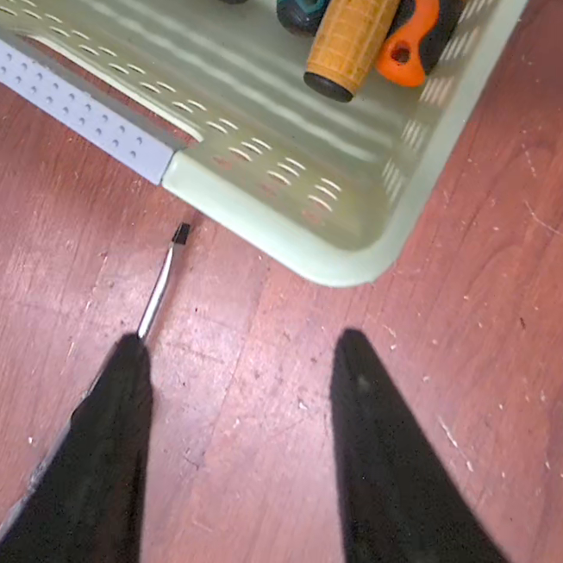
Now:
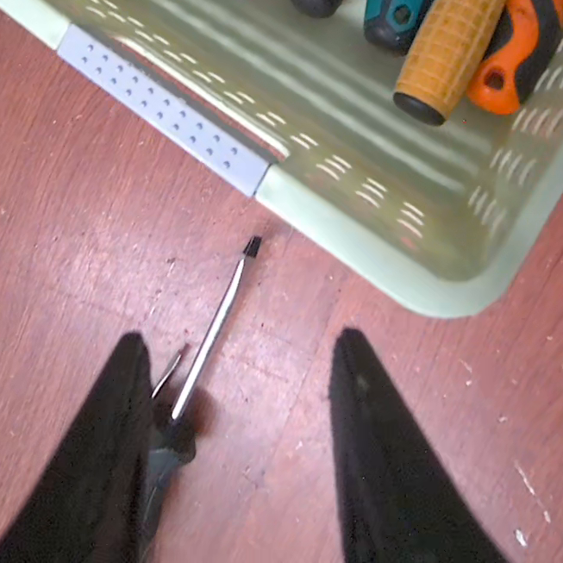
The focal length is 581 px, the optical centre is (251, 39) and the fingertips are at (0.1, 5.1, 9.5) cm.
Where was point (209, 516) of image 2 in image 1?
[155, 500]
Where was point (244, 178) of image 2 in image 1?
[150, 167]
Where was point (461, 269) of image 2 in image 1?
[358, 238]
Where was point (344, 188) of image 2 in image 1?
[255, 169]
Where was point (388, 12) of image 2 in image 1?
out of view
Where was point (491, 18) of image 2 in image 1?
out of view
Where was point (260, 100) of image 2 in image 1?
[181, 88]
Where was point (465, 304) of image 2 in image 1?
[363, 271]
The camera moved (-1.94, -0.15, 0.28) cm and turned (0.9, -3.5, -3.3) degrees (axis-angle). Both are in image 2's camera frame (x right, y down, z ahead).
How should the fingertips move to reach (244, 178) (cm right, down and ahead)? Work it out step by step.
Same point in image 1: (150, 167)
Lens distortion: small
Without the rotation = (150, 167) rotated by (-0.9, 3.5, 3.3) degrees = (179, 170)
Parallax in x = 179 - 244 = -65 px
Pixels from centre = 179 - 251 = -72 px
Depth = (focal length * move right - pixels from centre * move ahead) / parallax = (581 * (-1.94) - (-72) * 0.28) / (-65) = (-1127.14 - (-20.16)) / (-65) = -1106.98 / (-65) = 17.0 cm
Right of the camera ≈ -0.2 cm
Down from the camera ≈ 3.8 cm
From the fingertips = (right, down, depth) - fingertips = (-0.2, 3.8, 17.0) - (0.1, 5.1, 9.5) = (-0.3, -1.3, 7.5) cm
Between the fingers? no
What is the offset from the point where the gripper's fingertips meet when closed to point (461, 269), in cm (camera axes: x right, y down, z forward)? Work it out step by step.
Same point in image 1: (358, 238)
Lens distortion: small
Without the rotation = (358, 238) rotated by (-0.9, 3.5, 3.3) degrees = (384, 258)
Parallax in x = 384 - 461 = -77 px
Pixels from centre = 384 - 251 = 133 px
Depth = (focal length * move right - pixels from centre * move ahead) / parallax = (581 * (-1.94) - 133 * 0.28) / (-77) = (-1127.14 - 37.24) / (-77) = -1164.38 / (-77) = 15.1 cm
Right of the camera ≈ 5.5 cm
Down from the camera ≈ 5.6 cm
From the fingertips = (right, down, depth) - fingertips = (5.5, 5.6, 15.1) - (0.1, 5.1, 9.5) = (5.4, 0.5, 5.6) cm
Between the fingers? no
